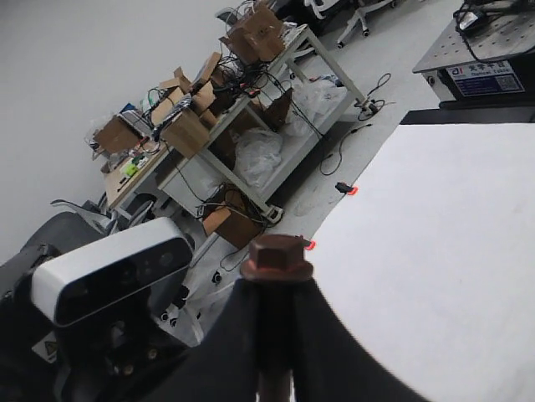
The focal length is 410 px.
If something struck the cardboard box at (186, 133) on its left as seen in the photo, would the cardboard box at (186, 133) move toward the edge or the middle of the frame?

the middle

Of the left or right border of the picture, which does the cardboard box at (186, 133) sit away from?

right

